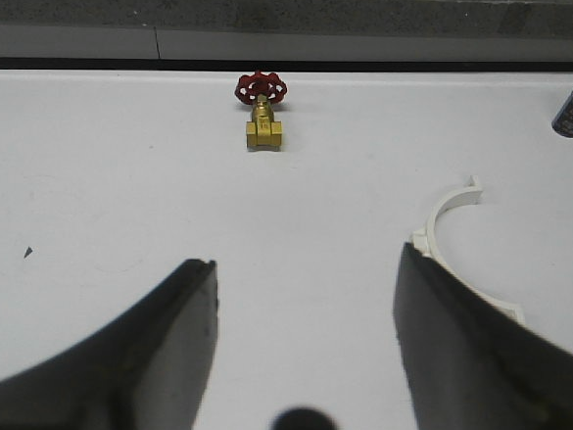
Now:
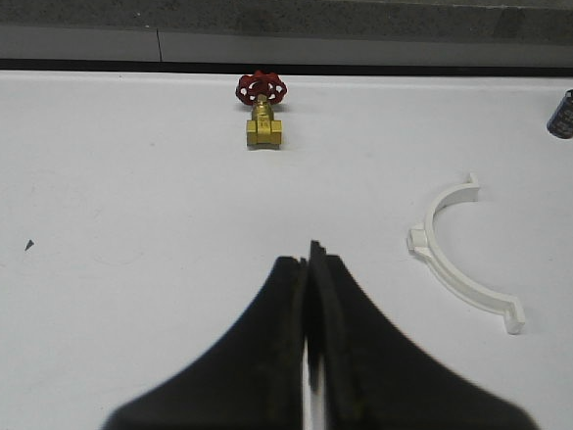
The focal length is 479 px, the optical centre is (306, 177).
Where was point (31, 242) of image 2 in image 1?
[30, 249]
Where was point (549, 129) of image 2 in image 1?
[554, 128]
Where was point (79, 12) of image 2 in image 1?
[75, 11]
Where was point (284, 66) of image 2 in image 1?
[285, 62]
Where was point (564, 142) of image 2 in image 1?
[570, 141]
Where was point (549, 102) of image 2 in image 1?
[555, 99]
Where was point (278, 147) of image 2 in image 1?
[279, 148]
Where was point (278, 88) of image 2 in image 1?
[278, 88]
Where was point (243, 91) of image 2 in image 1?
[243, 91]
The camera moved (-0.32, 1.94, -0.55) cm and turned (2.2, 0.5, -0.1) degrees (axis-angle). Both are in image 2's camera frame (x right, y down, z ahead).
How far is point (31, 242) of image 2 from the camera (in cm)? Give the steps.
Match in image 1: (30, 249)
Lens distortion: small
Without the rotation = (30, 249) rotated by (-2.2, -0.5, 0.1) degrees = (22, 268)
Parallax in y = 268 - 242 = 26 px
Pixels from centre = 268 - 177 = 91 px
Depth = (focal length · move down - pixels from centre · move ahead) / parallax = (479 · 1.94 - 91 · (-0.55)) / 26 = (929.26 - (-50.05)) / 26 = 979.31 / 26 = 37.7 cm
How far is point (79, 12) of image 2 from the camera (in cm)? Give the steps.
Match in image 1: (75, 11)
Lens distortion: small
Without the rotation = (75, 11) rotated by (-2.2, -0.5, 0.1) degrees = (73, 30)
Parallax in y = 30 - 12 = 18 px
Pixels from centre = 30 - 177 = -147 px
Depth = (focal length · move down - pixels from centre · move ahead) / parallax = (479 · 1.94 - (-147) · (-0.55)) / 18 = (929.26 - 80.85) / 18 = 848.41 / 18 = 47.1 cm
